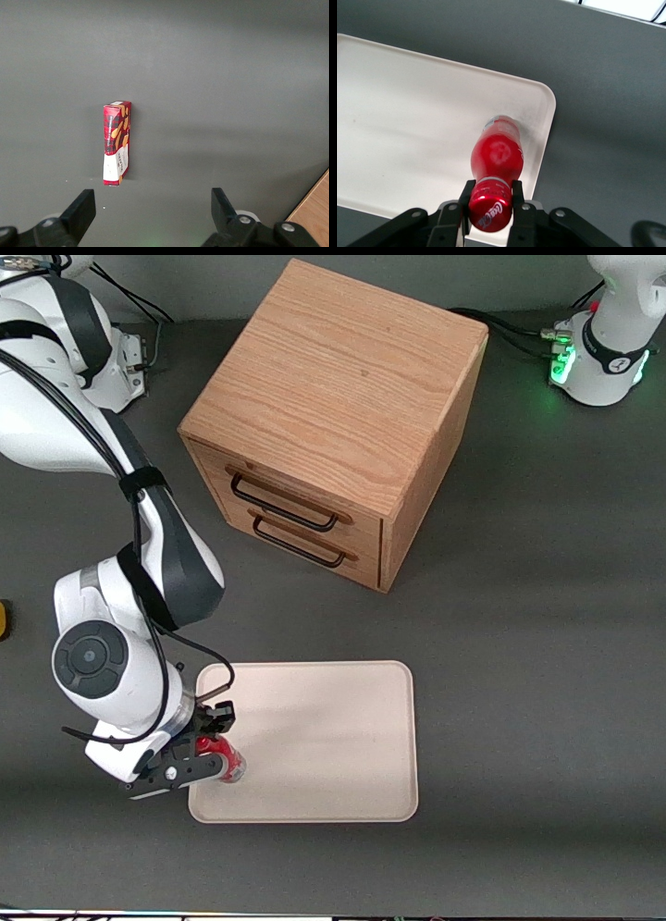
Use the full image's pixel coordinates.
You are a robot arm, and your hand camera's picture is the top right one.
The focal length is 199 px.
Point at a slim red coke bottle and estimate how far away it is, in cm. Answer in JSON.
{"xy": [495, 157], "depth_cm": 15.8}
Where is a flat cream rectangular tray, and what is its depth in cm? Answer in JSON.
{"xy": [414, 113], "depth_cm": 31.5}
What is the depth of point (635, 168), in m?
0.32
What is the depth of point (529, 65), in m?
0.31
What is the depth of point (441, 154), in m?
0.32
